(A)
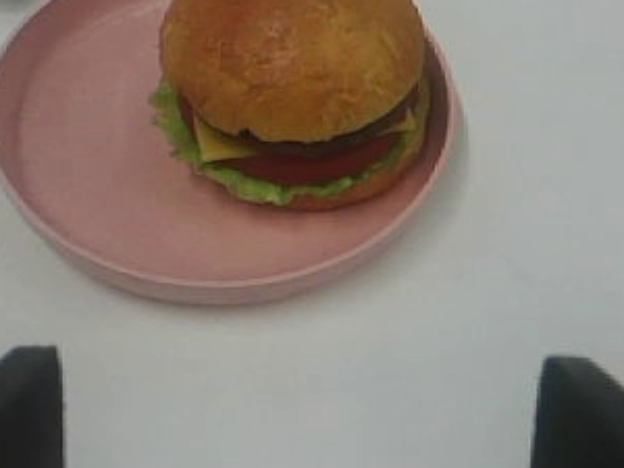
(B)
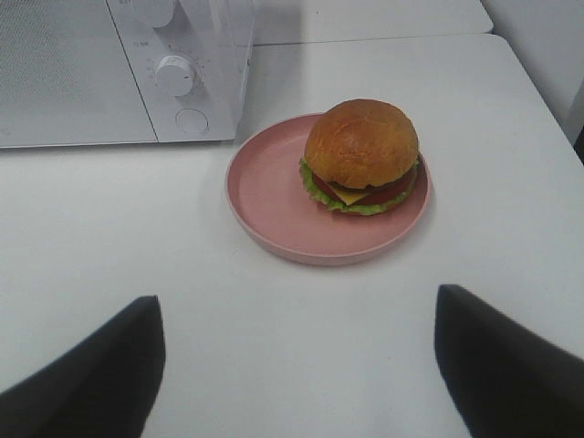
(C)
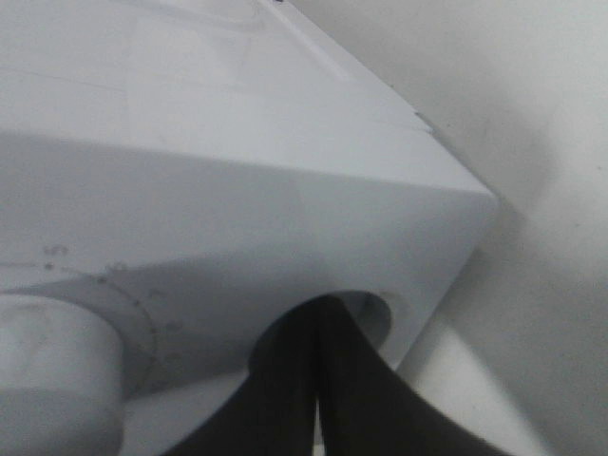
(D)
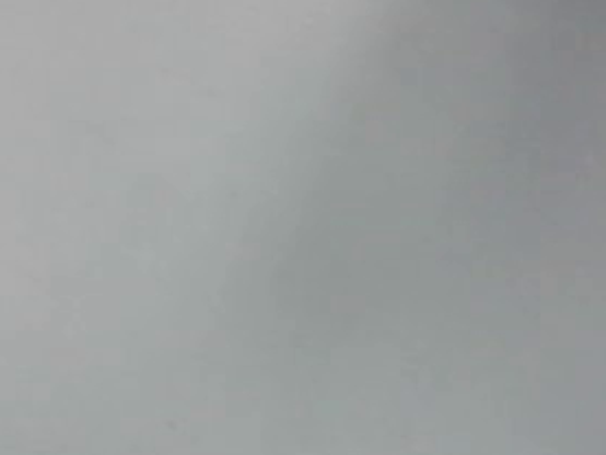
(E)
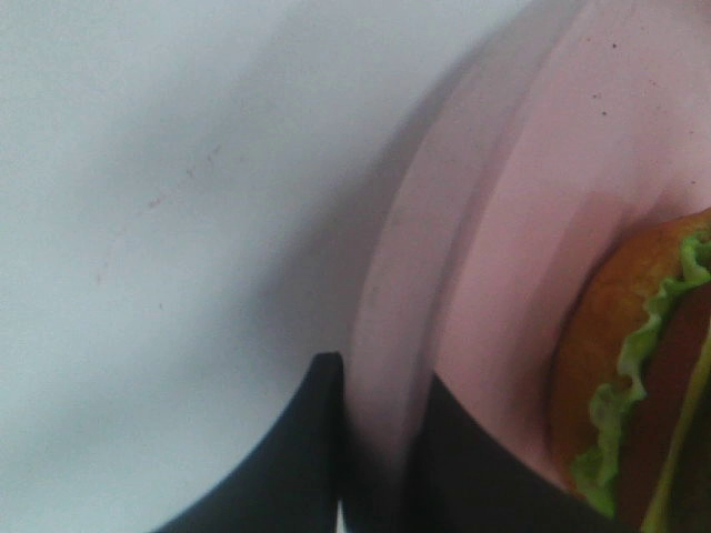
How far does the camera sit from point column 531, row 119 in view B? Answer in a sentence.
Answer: Point column 531, row 119 in view B has a depth from the camera of 0.549 m.
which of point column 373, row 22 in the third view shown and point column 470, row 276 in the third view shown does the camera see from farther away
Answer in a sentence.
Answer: From the camera's viewpoint, the farther of point column 373, row 22 in the third view shown and point column 470, row 276 in the third view shown is point column 373, row 22 in the third view shown.
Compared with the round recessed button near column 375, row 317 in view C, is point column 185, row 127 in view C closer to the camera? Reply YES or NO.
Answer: YES
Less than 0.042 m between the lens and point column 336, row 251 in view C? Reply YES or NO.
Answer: NO
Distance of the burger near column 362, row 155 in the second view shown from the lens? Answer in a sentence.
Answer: The burger near column 362, row 155 in the second view shown sits 0.392 m from the camera.
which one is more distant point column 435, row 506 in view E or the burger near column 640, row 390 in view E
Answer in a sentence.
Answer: Comparing how far point column 435, row 506 in view E and the burger near column 640, row 390 in view E are from the camera, the farther is the burger near column 640, row 390 in view E.
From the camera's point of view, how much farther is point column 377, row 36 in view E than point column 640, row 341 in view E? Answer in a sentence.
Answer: Taking point column 640, row 341 in view E as the reference, point column 377, row 36 in view E is farther away by 0.022 m.
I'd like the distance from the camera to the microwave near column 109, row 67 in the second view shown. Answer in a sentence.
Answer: The camera is separated from the microwave near column 109, row 67 in the second view shown by 0.460 m.
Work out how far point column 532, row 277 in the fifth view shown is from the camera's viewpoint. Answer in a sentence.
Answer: Measured from the camera, point column 532, row 277 in the fifth view shown is 0.149 m away.
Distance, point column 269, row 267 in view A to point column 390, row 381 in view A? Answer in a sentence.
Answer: Measured point to point, point column 269, row 267 in view A and point column 390, row 381 in view A are 0.067 m apart.
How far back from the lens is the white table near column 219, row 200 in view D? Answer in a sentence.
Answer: Looking through the camera, the white table near column 219, row 200 in view D is about 0.290 m away.
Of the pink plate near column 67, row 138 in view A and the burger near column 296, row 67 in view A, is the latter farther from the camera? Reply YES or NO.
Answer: NO
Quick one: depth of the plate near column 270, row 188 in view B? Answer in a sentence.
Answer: Looking through the camera, the plate near column 270, row 188 in view B is about 0.485 m away.
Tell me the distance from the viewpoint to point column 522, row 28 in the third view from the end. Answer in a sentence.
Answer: From where the picture was taken, point column 522, row 28 in the third view from the end is about 0.128 m away.
